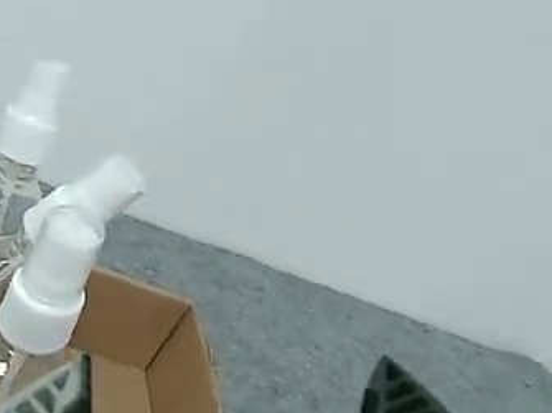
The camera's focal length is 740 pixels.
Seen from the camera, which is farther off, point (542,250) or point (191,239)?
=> point (542,250)
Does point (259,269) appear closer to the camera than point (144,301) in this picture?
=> no
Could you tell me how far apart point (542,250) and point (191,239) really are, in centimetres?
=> around 34.9 cm
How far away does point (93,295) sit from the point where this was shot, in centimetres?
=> around 42.4 cm
